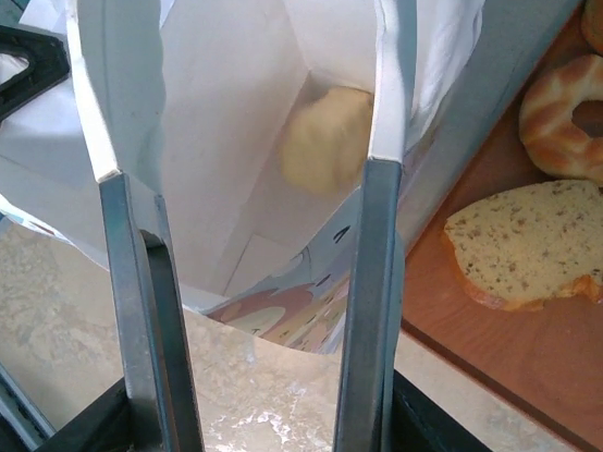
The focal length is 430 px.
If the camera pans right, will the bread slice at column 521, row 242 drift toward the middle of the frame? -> yes
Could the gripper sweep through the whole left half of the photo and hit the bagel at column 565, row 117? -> no
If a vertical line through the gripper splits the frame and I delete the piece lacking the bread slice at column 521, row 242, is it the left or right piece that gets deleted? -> left
